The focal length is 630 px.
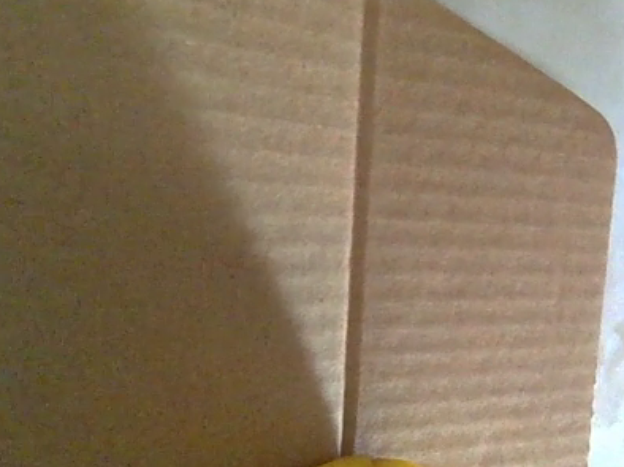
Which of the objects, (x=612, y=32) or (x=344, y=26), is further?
(x=612, y=32)

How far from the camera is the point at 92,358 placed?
0.242 ft

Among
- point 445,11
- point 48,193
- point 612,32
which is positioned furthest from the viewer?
point 612,32

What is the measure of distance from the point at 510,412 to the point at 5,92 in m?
0.094

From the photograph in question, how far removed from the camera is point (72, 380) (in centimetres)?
7.3

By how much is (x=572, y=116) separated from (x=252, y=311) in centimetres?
7.3

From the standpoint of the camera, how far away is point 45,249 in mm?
71

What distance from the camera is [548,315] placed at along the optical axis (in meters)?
0.114

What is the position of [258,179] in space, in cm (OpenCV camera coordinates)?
(-0.7, -0.7, 8.3)

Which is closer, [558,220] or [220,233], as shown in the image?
[220,233]

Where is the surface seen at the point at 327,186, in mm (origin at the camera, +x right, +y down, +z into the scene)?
(2, -7, 88)

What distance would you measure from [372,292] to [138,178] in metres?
0.036

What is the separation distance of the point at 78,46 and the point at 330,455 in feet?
0.200

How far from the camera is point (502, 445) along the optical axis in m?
0.110

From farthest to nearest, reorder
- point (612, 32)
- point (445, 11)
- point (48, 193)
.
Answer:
point (612, 32), point (445, 11), point (48, 193)

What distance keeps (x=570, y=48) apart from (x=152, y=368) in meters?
0.092

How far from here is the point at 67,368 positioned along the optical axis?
73 millimetres

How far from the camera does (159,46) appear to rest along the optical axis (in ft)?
0.249

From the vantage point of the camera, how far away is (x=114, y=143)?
2.92 inches

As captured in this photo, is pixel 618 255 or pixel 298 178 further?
pixel 618 255

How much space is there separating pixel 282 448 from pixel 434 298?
3.4cm

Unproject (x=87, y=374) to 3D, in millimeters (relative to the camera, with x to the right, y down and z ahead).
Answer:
(-26, 16, 74)

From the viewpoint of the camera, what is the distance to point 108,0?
0.073 meters
